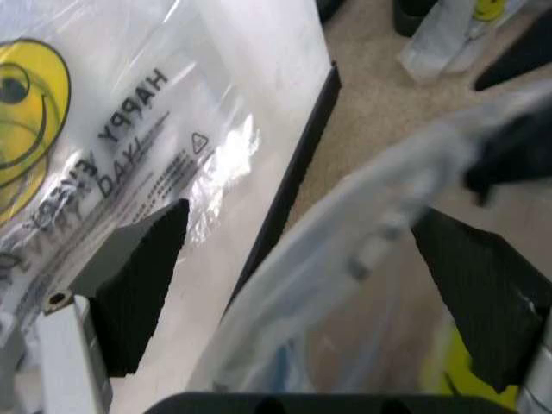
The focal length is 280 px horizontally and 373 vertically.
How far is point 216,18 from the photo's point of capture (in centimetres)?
37.2

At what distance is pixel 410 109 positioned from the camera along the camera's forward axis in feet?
1.80

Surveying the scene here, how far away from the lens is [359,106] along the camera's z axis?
61.7 centimetres

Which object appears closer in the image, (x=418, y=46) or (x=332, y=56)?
(x=418, y=46)

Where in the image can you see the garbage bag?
(362, 250)

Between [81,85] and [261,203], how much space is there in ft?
1.00

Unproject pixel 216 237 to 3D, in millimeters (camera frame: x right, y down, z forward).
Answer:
(-87, 32, 411)

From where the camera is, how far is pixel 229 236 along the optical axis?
434 mm

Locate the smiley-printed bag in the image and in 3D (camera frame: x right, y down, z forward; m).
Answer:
[95,129], at (-0.155, -0.051, 0.239)

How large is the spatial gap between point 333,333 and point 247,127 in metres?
0.25

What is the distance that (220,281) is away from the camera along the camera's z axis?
427 millimetres

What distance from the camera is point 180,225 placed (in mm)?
115

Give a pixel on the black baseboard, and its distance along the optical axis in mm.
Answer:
[293, 186], 552 mm

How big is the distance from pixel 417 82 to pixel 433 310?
36.3 centimetres

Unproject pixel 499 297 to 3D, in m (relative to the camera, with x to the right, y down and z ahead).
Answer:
(0.063, 0.019, 0.079)

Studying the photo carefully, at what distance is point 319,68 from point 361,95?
4.37 inches

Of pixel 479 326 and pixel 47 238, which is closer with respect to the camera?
pixel 479 326

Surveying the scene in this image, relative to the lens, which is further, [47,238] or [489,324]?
[47,238]

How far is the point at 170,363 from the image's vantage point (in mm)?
370

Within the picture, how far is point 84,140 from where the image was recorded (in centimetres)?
23.6
